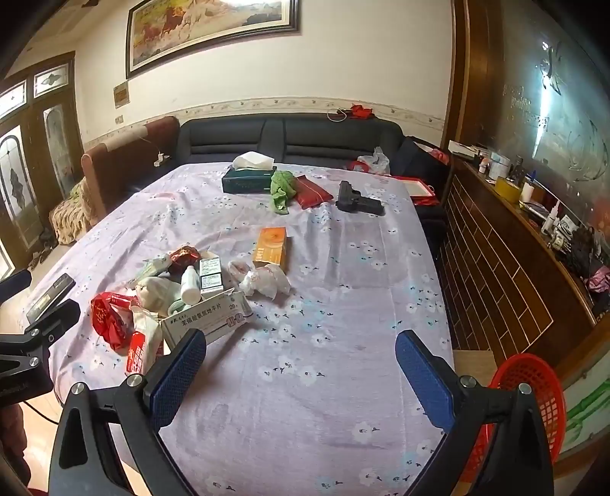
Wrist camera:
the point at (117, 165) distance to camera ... 122.1 centimeters.
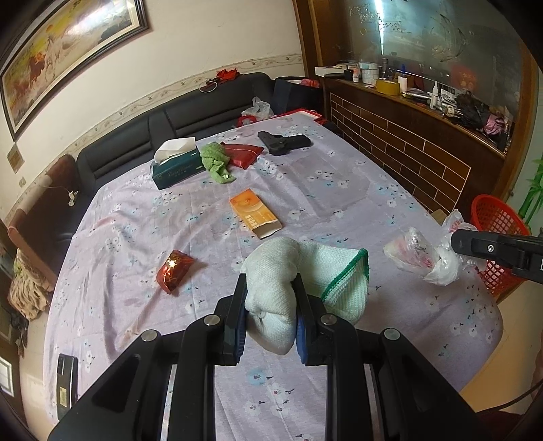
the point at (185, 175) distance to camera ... 50.3 centimeters.
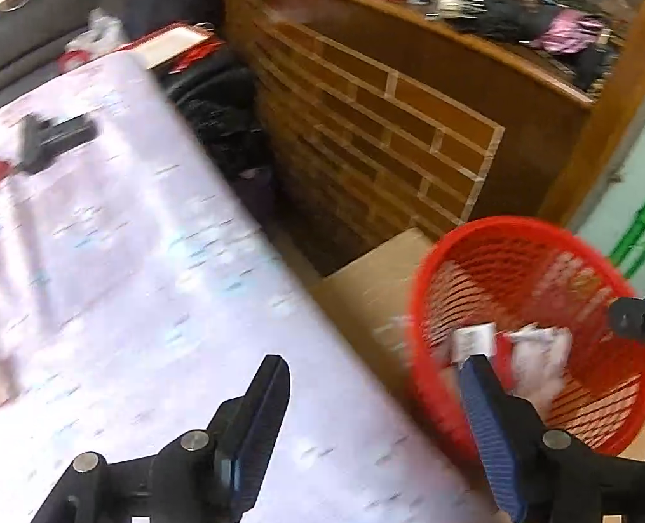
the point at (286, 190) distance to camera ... 113.4 centimeters.
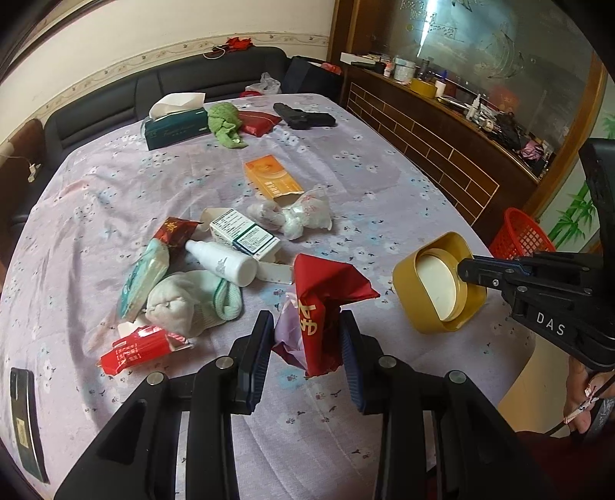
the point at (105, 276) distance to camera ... 21.4 centimeters.
